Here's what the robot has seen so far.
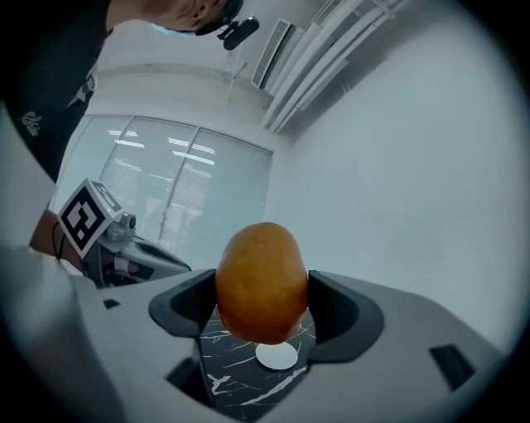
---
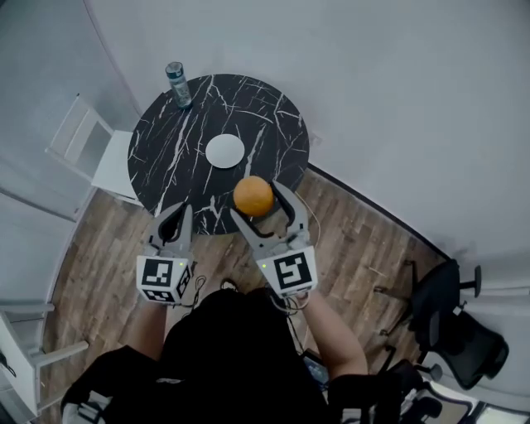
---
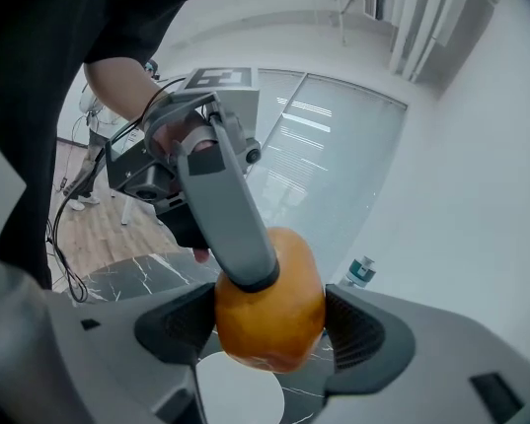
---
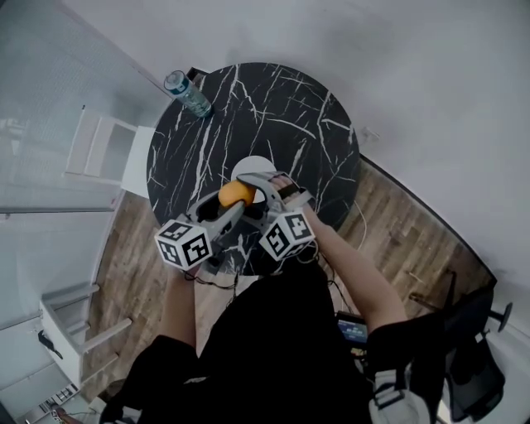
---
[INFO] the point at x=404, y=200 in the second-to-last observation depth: 885mm
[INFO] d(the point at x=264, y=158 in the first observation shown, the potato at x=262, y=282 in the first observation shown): 1796mm
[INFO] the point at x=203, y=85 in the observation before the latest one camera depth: 87mm
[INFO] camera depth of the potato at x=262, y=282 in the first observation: 75mm
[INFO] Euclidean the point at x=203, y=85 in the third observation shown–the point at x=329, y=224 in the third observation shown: 1185mm
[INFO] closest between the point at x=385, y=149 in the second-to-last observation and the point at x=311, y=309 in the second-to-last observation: The point at x=311, y=309 in the second-to-last observation
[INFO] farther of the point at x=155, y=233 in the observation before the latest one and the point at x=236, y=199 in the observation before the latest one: The point at x=155, y=233 in the observation before the latest one
